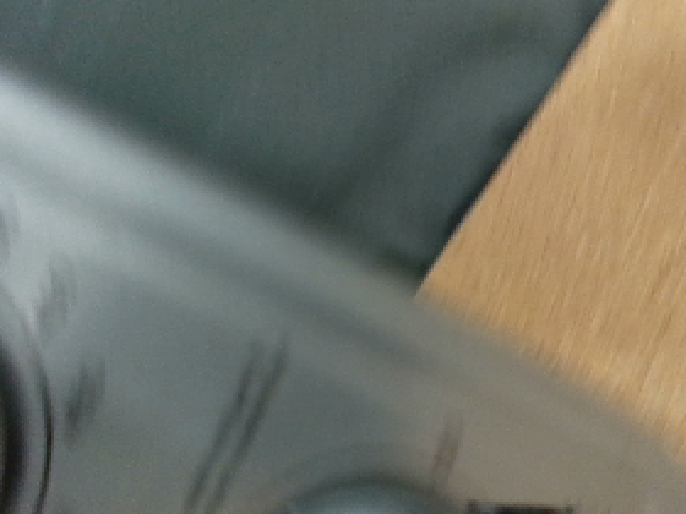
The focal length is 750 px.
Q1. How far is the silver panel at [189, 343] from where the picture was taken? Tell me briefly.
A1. The range from the camera to the silver panel at [189, 343] is 8.2 cm.

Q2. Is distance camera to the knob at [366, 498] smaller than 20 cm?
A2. yes

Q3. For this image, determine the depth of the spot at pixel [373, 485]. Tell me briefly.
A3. The spot at pixel [373, 485] lies at roughly 8.9 cm from the camera.

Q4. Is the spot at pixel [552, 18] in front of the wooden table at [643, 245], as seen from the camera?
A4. no

